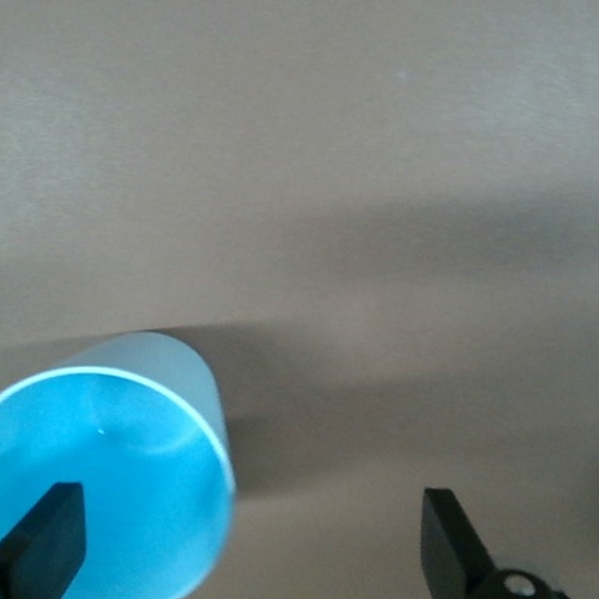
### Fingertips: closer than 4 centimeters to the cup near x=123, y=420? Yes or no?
No.

